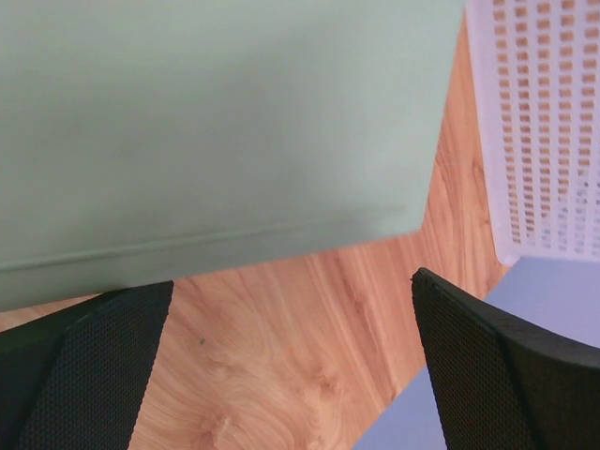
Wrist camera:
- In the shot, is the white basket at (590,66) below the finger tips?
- No.
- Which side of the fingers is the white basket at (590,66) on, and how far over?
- For the white basket: 200 millimeters right.
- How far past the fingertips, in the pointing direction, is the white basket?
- Around 179 millimeters to go.
